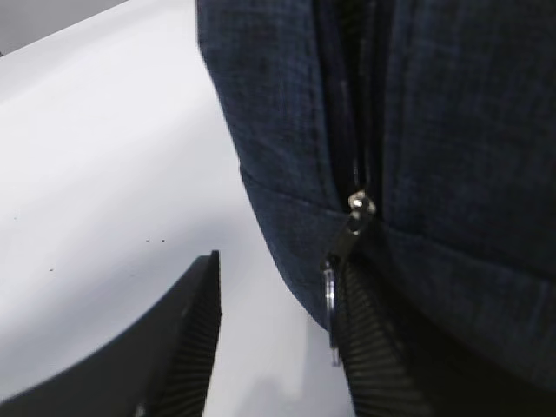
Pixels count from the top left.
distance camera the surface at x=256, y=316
0.190 m.

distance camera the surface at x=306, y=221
0.109 m.

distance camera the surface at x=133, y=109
0.374 m.

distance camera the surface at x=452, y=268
0.087 m.

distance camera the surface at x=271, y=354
0.175 m.

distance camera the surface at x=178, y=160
0.298 m.

